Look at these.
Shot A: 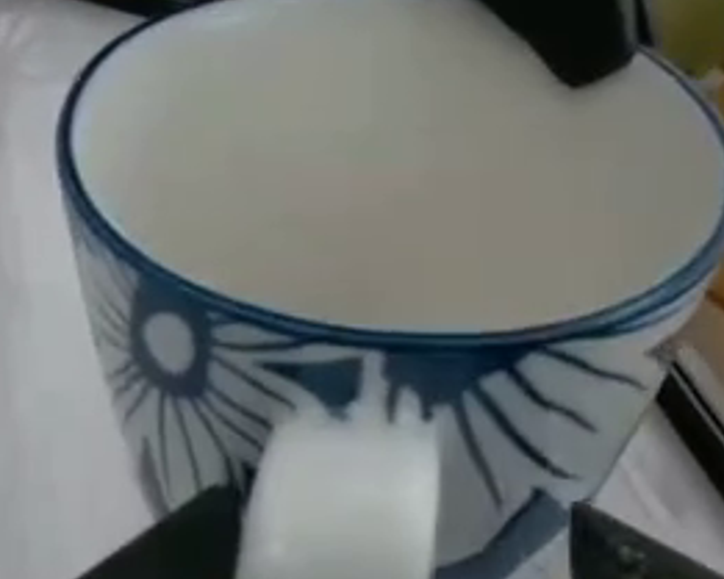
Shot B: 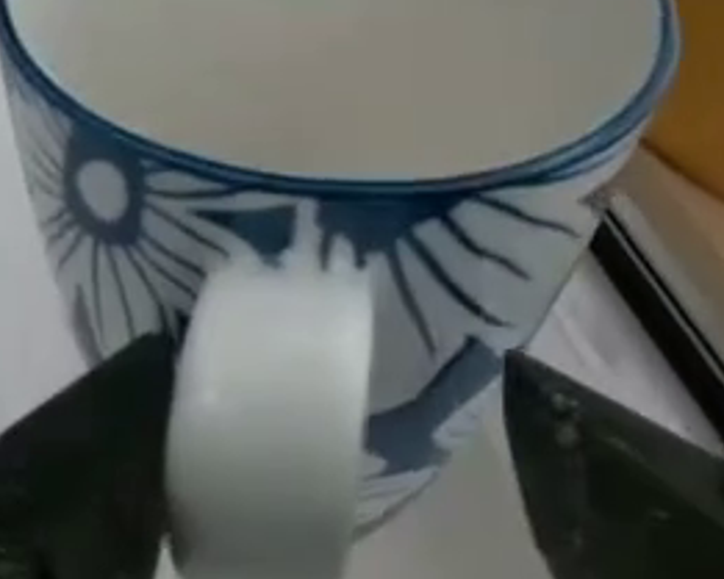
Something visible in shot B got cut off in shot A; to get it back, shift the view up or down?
down
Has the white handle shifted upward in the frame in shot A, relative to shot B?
no
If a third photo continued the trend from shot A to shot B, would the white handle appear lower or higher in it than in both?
higher
